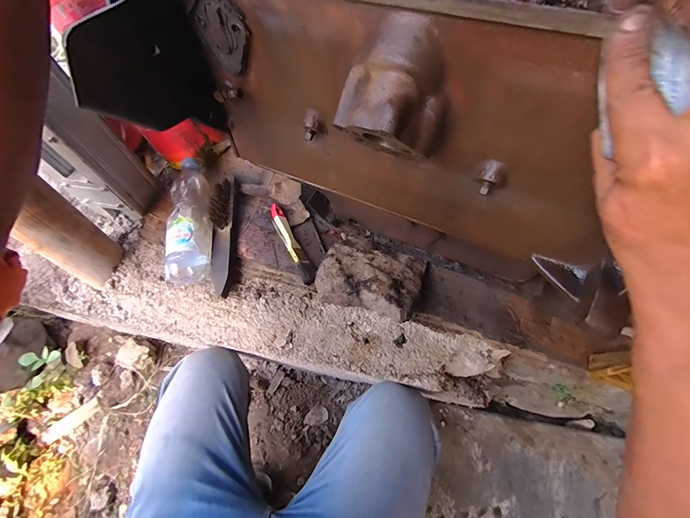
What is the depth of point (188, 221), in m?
0.51
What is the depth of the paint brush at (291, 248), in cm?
51.8
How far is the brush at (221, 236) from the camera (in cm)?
53.8
